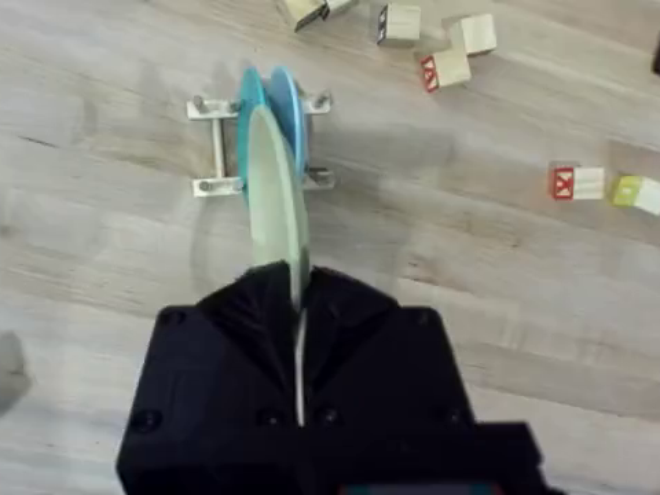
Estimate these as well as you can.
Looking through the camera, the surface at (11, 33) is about 41 centimetres away.
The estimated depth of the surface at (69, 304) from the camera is 44 centimetres.
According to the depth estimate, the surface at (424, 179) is 49 centimetres from the camera.
